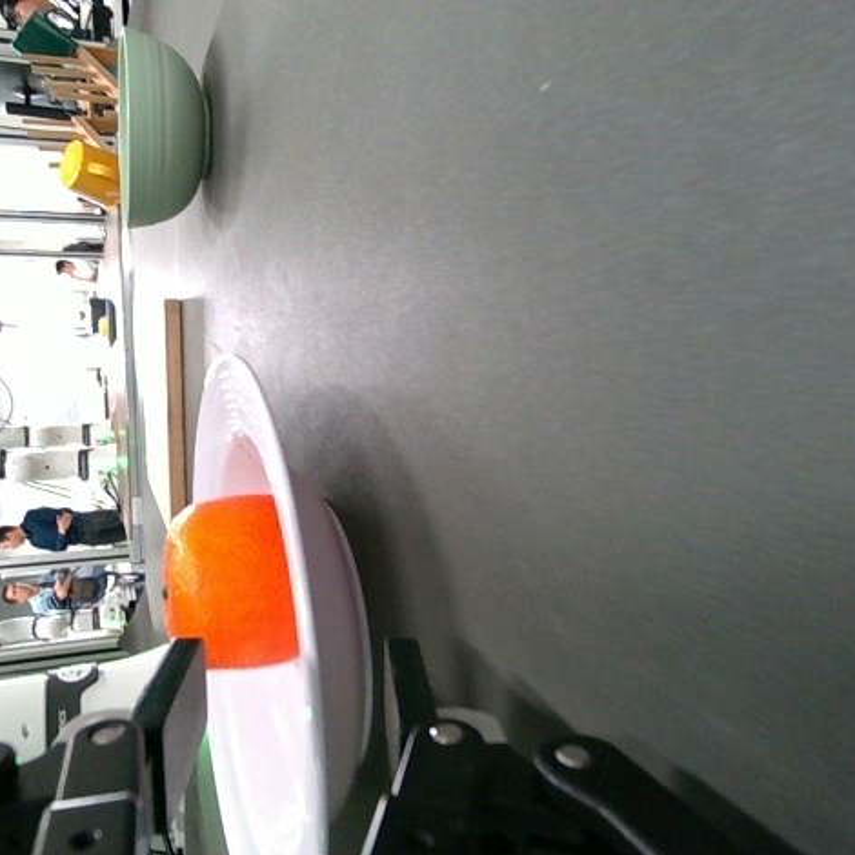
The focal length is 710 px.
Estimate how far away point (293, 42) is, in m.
0.285
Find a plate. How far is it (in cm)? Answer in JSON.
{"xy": [288, 723], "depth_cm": 28.2}
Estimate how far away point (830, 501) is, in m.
0.083
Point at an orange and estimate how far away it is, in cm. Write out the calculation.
Pixel: (228, 573)
Edges: (215, 500), (236, 666)
Size in pixels = sqrt((236 - 215)**2 + (666 - 500)**2) = 167 px
Real size ~ 5.4 cm
Distance from the camera = focal length * real size / size in pixels = 710 * 5.4 / 167 = 23.0 cm
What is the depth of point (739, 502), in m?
0.095
